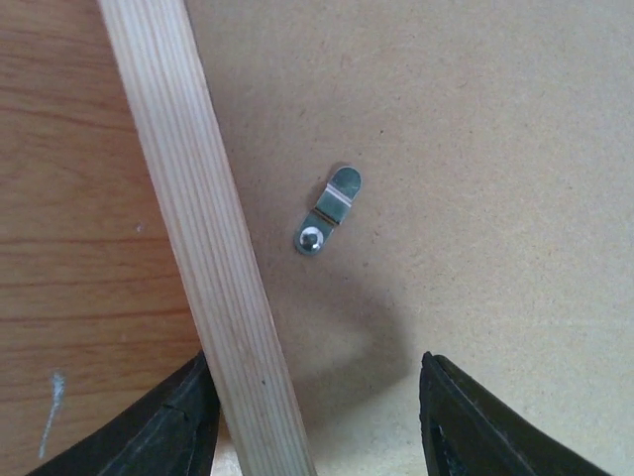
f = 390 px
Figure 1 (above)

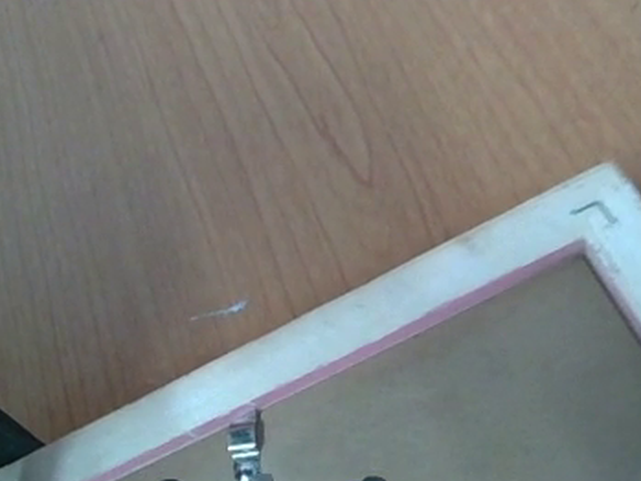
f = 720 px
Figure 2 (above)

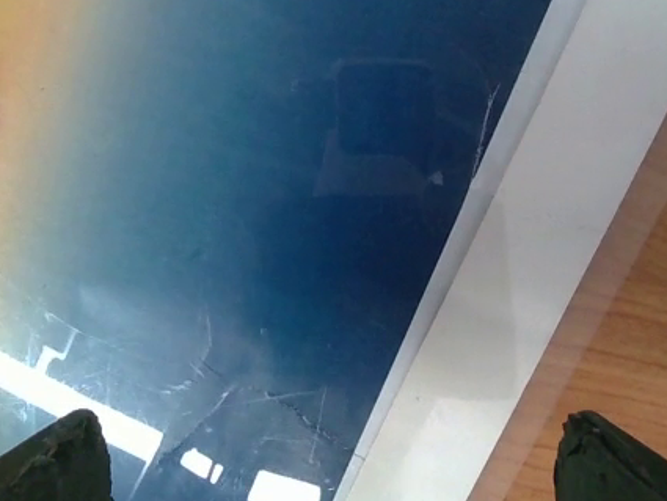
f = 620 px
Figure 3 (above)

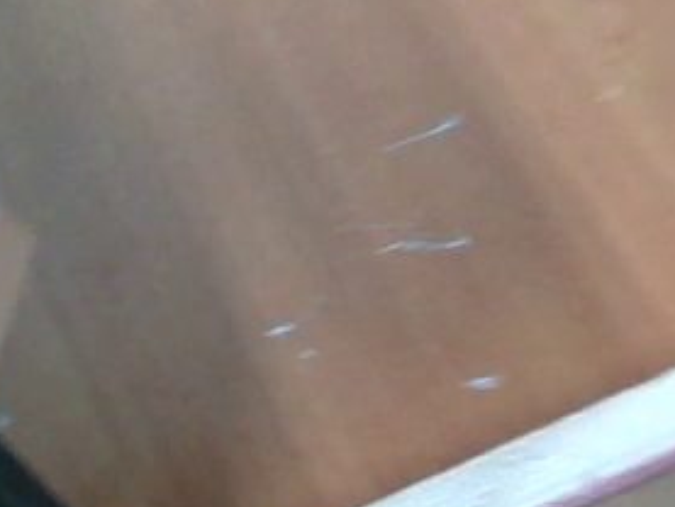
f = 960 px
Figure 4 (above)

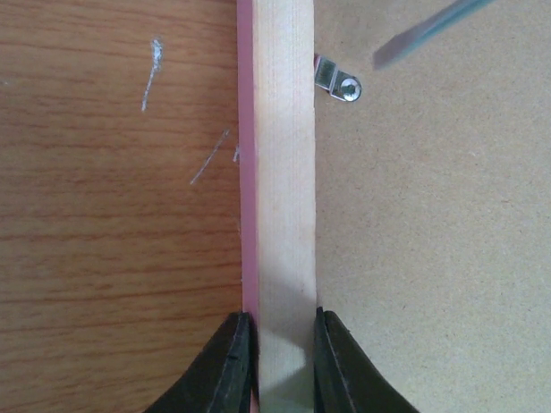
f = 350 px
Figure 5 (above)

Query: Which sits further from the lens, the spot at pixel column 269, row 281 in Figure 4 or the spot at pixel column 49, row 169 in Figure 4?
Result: The spot at pixel column 49, row 169 in Figure 4 is farther.
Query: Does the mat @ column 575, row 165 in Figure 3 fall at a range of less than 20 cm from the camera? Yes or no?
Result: Yes
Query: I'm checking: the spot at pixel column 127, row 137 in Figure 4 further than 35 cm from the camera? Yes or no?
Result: No
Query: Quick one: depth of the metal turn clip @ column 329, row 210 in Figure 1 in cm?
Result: Depth: 10.2 cm.
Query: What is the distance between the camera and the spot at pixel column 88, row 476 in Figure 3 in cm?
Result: 8.9 cm from the camera.
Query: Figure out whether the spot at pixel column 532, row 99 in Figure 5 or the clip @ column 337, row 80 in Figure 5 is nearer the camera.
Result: That's the clip @ column 337, row 80 in Figure 5.
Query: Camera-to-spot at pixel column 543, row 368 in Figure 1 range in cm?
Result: Depth: 12.4 cm.
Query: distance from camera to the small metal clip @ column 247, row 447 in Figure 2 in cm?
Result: Roughly 18.2 cm from the viewpoint.
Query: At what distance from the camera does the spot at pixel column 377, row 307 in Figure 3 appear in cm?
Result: 14.3 cm from the camera.
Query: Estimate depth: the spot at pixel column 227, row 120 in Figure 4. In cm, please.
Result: Maybe 26.8 cm.
